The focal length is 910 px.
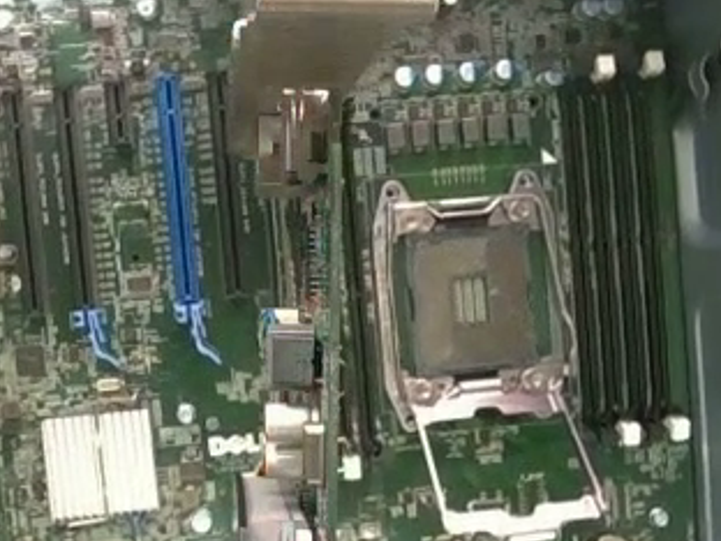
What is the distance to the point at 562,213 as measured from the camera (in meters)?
0.395

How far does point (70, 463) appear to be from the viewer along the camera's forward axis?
0.348m

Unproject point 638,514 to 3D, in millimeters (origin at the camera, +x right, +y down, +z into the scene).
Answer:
(117, 104, 396)

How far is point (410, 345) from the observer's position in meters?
0.380

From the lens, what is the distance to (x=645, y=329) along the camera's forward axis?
1.304 ft

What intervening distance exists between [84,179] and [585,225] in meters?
0.207

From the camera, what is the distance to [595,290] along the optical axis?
39.4 centimetres

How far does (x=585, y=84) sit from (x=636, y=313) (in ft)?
0.317

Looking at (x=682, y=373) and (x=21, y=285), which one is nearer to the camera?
(x=21, y=285)

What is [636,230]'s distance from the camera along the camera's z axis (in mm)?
398

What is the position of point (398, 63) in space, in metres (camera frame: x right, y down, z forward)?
(0.014, -0.084, 0.386)

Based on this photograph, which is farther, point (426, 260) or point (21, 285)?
point (426, 260)

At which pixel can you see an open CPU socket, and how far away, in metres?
(484, 310), 0.386 metres

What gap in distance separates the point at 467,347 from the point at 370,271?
5.1cm

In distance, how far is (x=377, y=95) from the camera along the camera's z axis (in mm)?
384

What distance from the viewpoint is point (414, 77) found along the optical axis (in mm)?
385

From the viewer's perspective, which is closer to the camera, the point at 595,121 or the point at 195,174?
the point at 195,174

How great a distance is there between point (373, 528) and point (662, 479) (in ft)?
0.411

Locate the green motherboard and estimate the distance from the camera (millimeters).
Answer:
[105, 347], 358 millimeters
